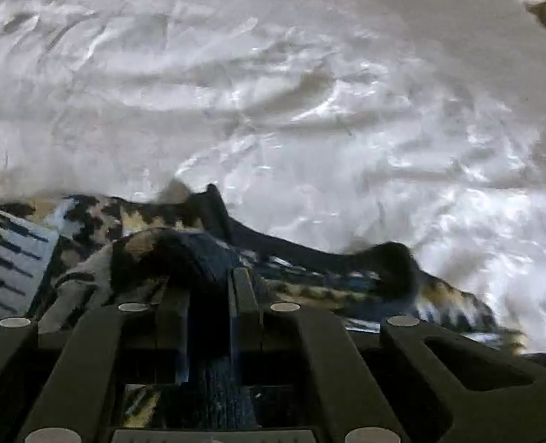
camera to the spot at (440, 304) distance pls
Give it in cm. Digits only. 43.2
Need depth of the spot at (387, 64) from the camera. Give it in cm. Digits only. 73.2
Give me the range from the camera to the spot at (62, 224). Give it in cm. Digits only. 31.0
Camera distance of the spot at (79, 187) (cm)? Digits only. 34.2
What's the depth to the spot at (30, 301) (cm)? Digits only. 25.9
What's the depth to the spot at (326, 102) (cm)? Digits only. 57.0
